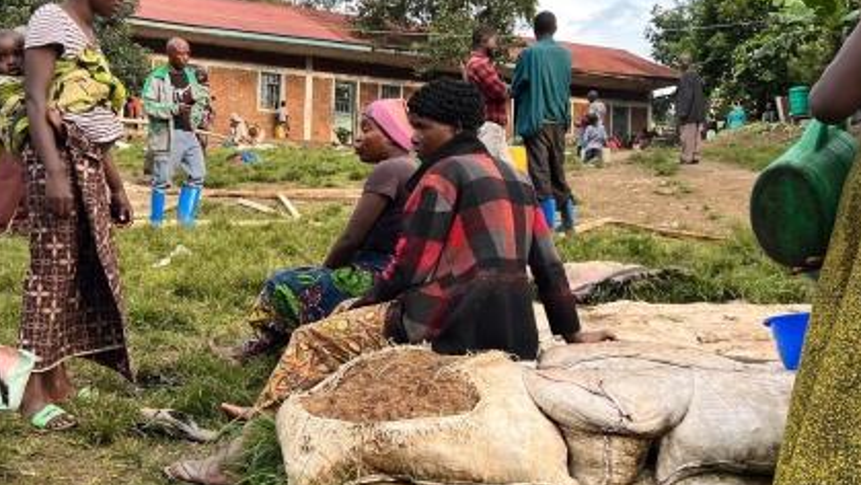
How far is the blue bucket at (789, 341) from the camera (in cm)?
356.8
